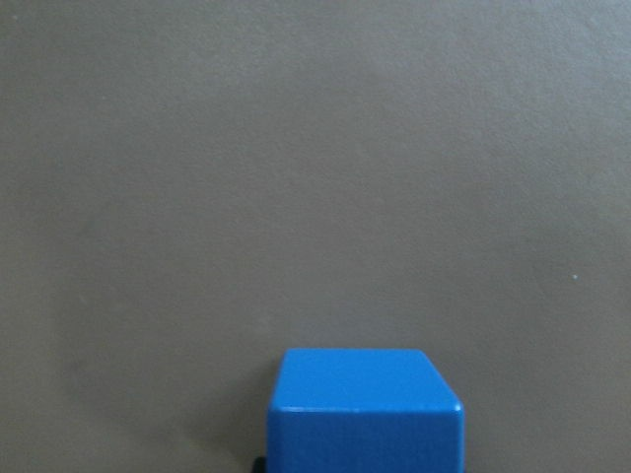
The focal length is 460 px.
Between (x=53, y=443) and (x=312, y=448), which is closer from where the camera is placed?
(x=312, y=448)

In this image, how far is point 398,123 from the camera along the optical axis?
0.163m

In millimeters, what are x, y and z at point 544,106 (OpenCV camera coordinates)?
(83, -47, 165)

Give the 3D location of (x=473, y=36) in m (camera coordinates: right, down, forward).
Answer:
(0.056, -0.071, 0.163)

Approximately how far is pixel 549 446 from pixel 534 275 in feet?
0.213

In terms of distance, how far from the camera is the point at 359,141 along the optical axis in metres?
0.163

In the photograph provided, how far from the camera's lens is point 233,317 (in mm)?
163

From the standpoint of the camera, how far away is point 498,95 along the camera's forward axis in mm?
165

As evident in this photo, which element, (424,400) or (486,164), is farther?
(486,164)

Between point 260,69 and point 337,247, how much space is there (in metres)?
0.069

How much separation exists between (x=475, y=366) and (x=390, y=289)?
0.043 m

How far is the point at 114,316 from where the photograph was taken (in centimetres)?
16.2

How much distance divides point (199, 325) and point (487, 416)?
0.111m

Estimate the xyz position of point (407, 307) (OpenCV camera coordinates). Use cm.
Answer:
(3.3, 2.7, 16.6)

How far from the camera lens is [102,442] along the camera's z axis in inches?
6.42

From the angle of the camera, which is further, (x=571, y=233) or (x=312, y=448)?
(x=571, y=233)

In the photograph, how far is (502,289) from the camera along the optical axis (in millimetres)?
167

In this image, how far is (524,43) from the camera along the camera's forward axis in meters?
0.164

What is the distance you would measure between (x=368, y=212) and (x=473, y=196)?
39 millimetres

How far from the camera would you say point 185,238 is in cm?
16.2

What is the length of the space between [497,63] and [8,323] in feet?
0.648
